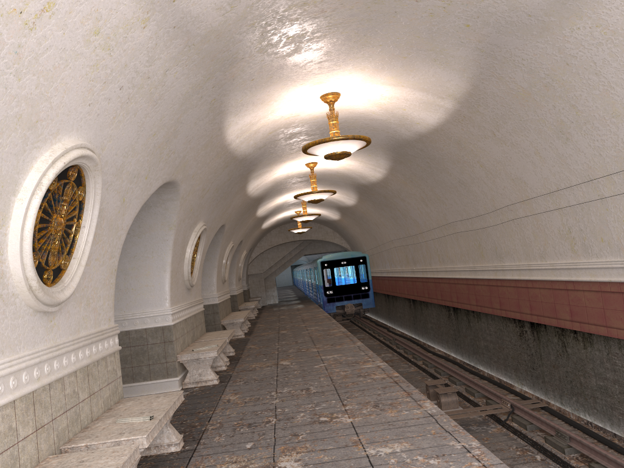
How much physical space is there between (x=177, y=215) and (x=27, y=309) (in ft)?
14.0

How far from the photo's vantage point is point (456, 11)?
207 inches

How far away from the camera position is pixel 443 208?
11414mm

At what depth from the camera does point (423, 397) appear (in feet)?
19.5

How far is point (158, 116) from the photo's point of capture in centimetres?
502

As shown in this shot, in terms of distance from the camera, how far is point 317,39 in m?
5.82

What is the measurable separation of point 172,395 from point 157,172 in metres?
2.38

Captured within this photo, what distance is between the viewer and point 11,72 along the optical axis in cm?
279

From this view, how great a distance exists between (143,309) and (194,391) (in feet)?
4.71

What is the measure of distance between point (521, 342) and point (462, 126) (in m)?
3.99

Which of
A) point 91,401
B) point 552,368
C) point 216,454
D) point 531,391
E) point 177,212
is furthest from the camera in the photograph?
point 531,391

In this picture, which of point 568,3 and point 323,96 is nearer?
point 568,3

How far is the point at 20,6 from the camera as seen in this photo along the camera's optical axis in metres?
2.60

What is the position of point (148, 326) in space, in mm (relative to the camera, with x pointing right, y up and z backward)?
(-2431, -1386, -8059)

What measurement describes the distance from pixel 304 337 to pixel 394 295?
7.07 metres

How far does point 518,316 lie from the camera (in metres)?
9.08

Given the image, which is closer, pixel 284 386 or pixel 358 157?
pixel 284 386

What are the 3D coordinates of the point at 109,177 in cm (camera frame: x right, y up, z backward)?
(-175, 49, -468)

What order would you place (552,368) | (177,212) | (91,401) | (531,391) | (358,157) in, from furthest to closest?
(358,157) → (531,391) → (552,368) → (177,212) → (91,401)

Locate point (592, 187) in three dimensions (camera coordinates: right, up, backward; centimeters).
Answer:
(328, 54, -632)

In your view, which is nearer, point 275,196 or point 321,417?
point 321,417

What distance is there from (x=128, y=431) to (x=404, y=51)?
16.1 ft

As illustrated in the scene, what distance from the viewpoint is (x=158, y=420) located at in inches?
168
